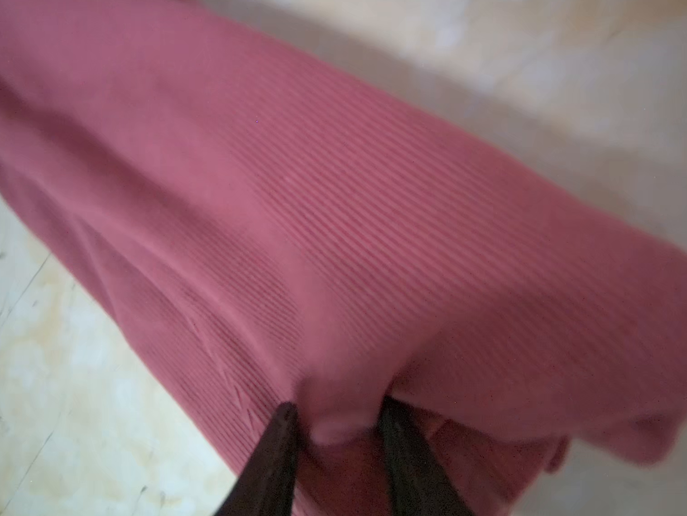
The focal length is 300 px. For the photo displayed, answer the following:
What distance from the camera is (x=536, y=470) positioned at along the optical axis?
0.08 m

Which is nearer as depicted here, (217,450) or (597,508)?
(597,508)

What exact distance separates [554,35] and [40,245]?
0.682 feet

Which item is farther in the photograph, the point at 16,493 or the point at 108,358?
the point at 16,493

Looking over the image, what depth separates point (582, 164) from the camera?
79 mm

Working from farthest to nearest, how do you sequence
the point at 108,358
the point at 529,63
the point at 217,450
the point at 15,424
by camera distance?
the point at 15,424 > the point at 108,358 > the point at 217,450 > the point at 529,63

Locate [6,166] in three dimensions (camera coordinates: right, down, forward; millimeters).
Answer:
(-143, -36, 126)

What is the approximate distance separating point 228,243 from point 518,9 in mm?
100

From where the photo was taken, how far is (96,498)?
0.470 ft

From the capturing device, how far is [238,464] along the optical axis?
0.11m

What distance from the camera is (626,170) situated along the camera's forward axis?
77 millimetres

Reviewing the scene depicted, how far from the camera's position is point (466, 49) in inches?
3.27

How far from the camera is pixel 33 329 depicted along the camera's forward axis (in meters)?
0.14

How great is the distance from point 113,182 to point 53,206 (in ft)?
0.15

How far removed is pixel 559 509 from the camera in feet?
0.29

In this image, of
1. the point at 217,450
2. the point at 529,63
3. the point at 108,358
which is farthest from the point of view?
the point at 108,358

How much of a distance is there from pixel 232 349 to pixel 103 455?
0.10 m

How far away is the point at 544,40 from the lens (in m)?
0.08

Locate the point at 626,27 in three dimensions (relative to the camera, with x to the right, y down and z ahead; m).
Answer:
(0.069, -0.052, 0.074)

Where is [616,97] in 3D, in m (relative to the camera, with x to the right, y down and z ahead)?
(0.067, -0.037, 0.076)

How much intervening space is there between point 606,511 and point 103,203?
6.91 inches

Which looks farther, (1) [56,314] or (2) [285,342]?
(1) [56,314]

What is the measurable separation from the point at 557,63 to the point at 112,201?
0.452 feet
